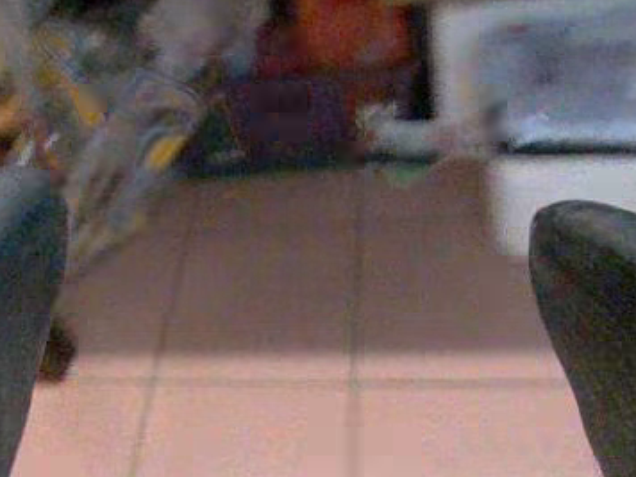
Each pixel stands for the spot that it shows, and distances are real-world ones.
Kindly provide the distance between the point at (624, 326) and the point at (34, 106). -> 111.7 centimetres.
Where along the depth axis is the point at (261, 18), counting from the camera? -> 115.3 centimetres.
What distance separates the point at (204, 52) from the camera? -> 111.8 centimetres.
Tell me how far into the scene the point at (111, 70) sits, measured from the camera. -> 104.7 centimetres.
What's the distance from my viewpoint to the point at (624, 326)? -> 8.5 centimetres.
